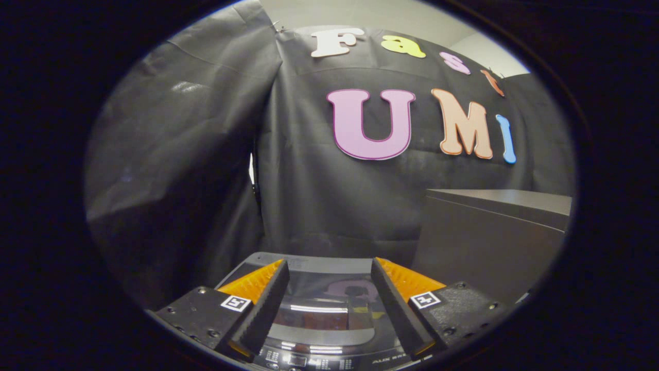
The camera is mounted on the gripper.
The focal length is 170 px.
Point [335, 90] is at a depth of 521 mm.
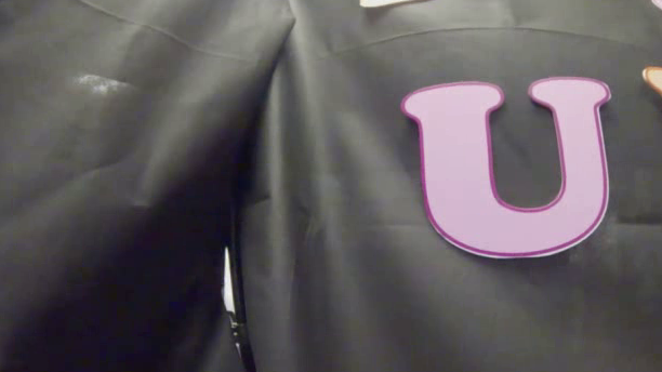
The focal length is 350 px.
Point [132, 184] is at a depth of 307 mm.
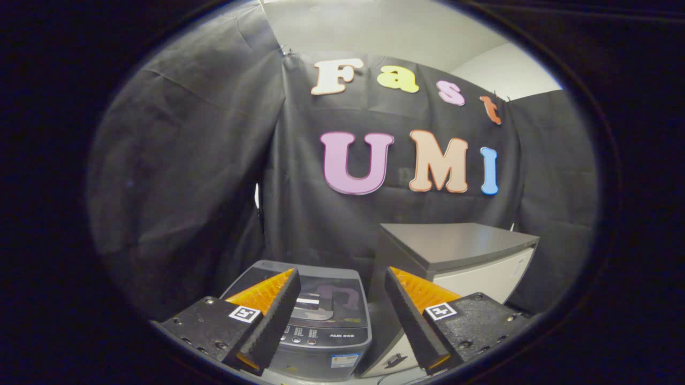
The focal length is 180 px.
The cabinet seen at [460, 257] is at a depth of 204 mm.
